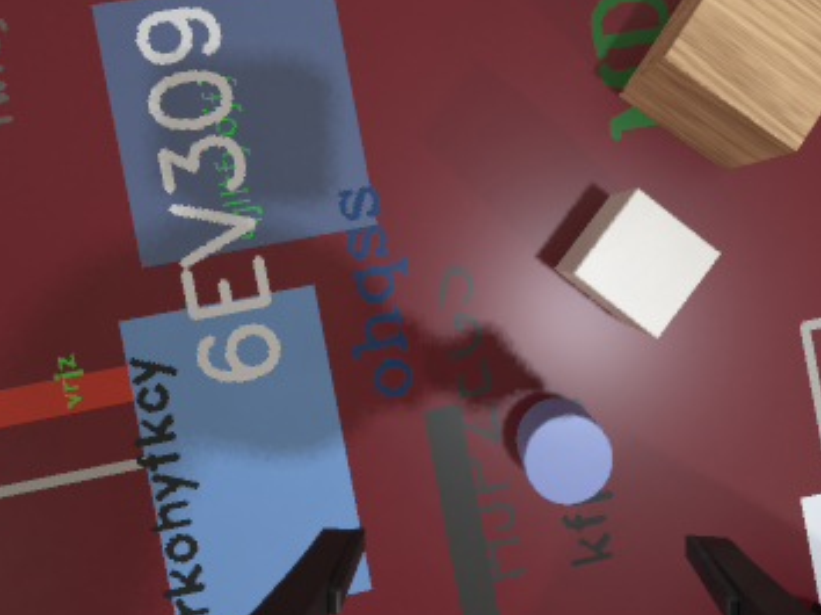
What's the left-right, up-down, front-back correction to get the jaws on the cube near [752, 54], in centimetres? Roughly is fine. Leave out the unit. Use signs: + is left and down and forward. [-7, -12, +5]
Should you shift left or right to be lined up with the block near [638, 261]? right
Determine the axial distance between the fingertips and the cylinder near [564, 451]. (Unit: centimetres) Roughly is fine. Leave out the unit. 8
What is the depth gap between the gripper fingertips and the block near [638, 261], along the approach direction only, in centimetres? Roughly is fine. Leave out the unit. 7
